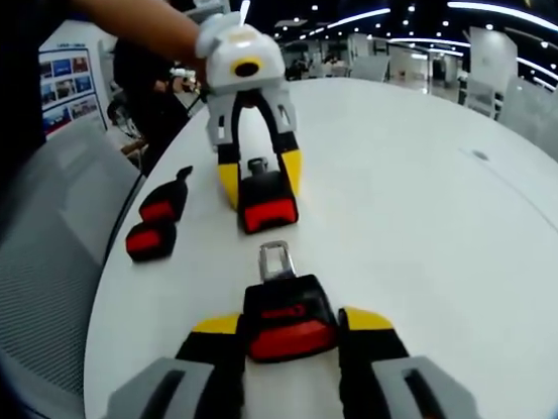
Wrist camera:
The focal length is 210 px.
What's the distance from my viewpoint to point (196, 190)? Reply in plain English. Depth: 28.3 cm.
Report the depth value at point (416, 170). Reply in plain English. About 24.0 cm from the camera.
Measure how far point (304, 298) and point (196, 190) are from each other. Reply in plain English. The distance is about 23.1 cm.
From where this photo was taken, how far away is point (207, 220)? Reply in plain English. Maybe 22.3 cm.
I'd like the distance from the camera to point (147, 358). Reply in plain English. About 10.4 cm from the camera.
